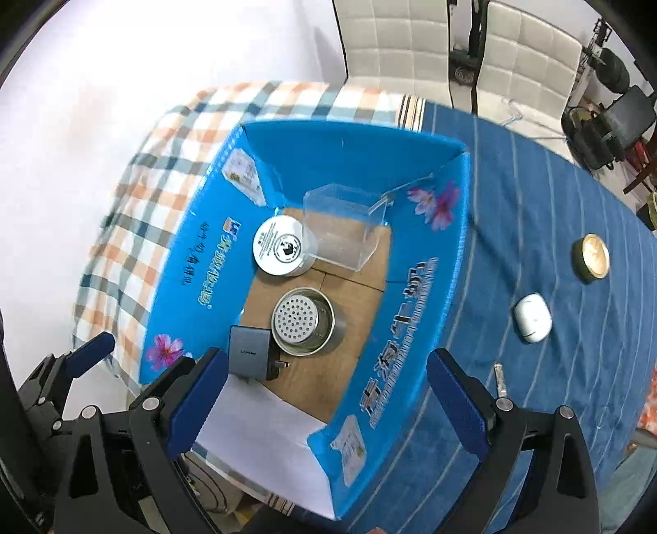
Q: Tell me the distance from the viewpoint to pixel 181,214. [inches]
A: 15.5 in
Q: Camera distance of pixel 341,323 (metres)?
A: 0.268 m
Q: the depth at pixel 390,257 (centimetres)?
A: 28.4 cm
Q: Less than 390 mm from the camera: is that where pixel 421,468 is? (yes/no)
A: yes
